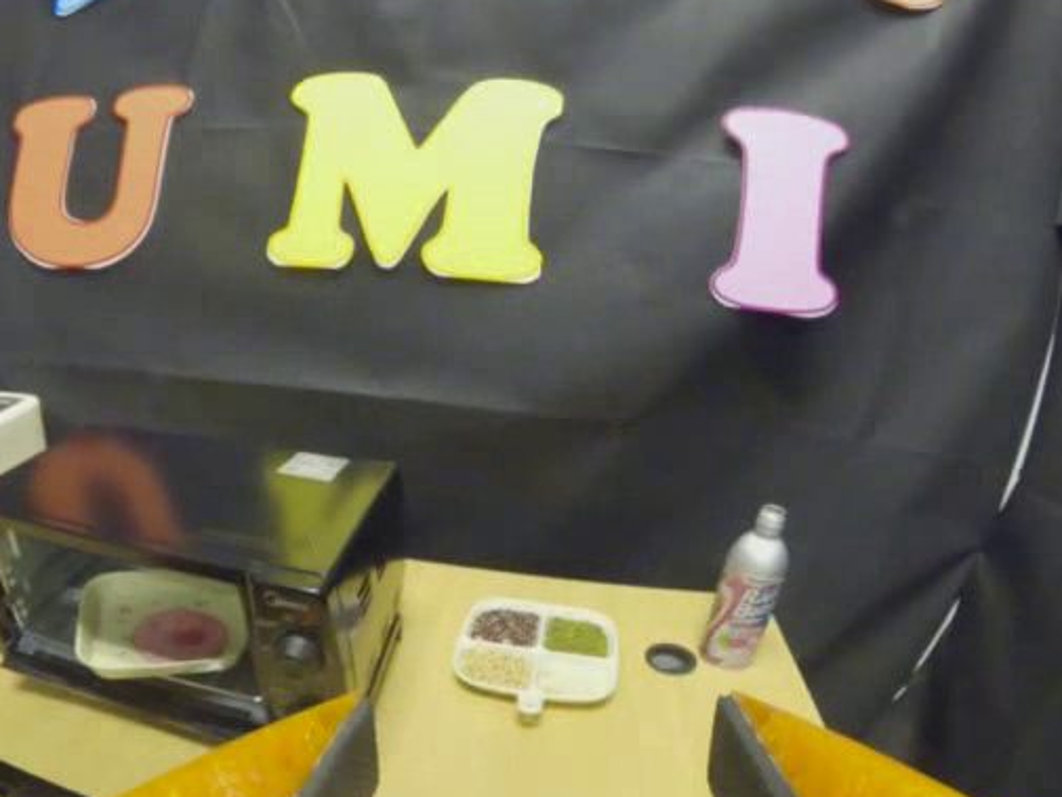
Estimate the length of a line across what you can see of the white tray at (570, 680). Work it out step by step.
Actual size ≈ 16.6 cm
Opposite edges: (455, 649), (618, 672)
Size in pixels = √((618 - 455)² + (672 - 649)²) = 165 px
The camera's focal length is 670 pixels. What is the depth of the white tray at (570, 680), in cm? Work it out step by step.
Depth = focal length · actual size / size in pixels = 670 · 16.6 / 165 = 67.4 cm
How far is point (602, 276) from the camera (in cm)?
76.3
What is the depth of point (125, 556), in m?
0.40
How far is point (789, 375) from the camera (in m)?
0.79
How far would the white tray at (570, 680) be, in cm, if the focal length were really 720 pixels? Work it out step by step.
Depth = focal length · actual size / size in pixels = 720 · 16.6 / 165 = 72.4 cm
